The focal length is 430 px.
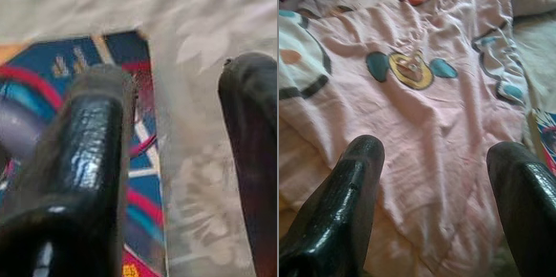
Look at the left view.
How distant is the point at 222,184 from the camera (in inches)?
7.63

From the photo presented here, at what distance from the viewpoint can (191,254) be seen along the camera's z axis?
182mm

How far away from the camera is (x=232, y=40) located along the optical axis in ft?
0.764

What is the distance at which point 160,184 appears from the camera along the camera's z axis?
19.6cm

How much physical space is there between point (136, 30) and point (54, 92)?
0.051 metres

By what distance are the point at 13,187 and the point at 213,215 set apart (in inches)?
4.94

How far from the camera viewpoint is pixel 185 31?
238 mm

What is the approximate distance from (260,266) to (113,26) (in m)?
0.187

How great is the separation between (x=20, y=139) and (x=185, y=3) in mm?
127

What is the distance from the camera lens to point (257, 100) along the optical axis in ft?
0.252

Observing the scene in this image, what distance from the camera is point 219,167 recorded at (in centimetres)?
19.7

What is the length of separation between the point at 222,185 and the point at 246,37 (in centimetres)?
9.2

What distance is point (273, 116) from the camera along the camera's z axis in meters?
0.070

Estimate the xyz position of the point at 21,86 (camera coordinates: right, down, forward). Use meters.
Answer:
(-0.058, -0.026, 0.211)

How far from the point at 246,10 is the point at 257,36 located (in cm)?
2.0

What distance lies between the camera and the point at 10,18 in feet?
0.822

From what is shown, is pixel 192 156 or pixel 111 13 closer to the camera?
pixel 192 156

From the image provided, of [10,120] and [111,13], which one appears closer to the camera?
[10,120]

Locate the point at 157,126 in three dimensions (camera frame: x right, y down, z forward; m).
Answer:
(0.010, -0.006, 0.210)

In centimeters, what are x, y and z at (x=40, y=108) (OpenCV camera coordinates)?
(-4.7, -1.5, 20.5)
